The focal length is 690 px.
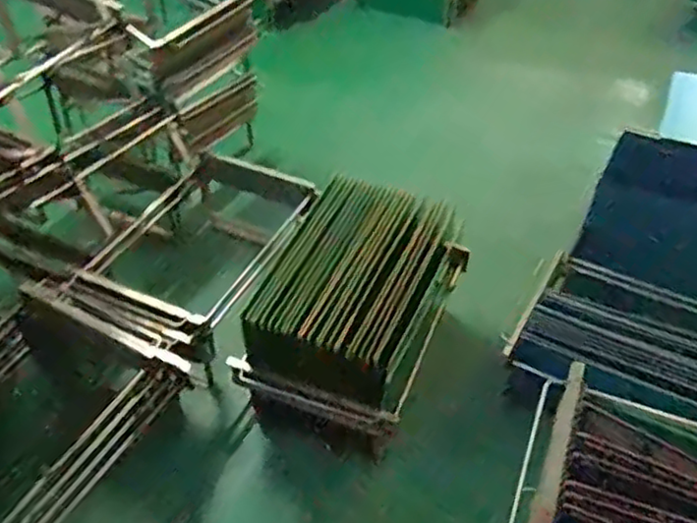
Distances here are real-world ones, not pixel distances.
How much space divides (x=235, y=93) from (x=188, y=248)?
58.8 centimetres

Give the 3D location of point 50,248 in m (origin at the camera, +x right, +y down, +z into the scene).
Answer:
(-0.916, -0.041, 2.109)

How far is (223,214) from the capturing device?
253.0 cm

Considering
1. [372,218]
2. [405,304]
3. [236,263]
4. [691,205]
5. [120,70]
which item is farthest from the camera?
[236,263]

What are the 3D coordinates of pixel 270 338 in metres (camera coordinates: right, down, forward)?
(-0.184, 0.183, 1.627)

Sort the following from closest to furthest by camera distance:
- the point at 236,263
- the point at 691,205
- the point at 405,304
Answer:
the point at 405,304, the point at 691,205, the point at 236,263

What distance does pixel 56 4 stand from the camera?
2130 mm

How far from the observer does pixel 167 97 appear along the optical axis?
7.323 feet

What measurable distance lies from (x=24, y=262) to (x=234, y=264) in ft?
2.46

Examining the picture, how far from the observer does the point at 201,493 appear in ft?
5.67

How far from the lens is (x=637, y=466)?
943mm

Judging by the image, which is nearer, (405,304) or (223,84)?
(405,304)

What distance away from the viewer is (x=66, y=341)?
175.4 cm

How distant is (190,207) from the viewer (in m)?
2.44

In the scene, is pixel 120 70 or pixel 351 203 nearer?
pixel 351 203

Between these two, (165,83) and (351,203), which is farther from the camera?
(165,83)

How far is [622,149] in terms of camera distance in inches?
86.04

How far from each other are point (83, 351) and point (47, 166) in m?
0.57

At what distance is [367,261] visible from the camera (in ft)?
5.52

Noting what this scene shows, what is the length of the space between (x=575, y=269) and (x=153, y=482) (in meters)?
1.40

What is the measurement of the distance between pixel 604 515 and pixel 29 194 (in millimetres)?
1725

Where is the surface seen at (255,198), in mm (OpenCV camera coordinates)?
(-346, -235, 2544)

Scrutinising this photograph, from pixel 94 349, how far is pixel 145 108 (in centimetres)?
84.3
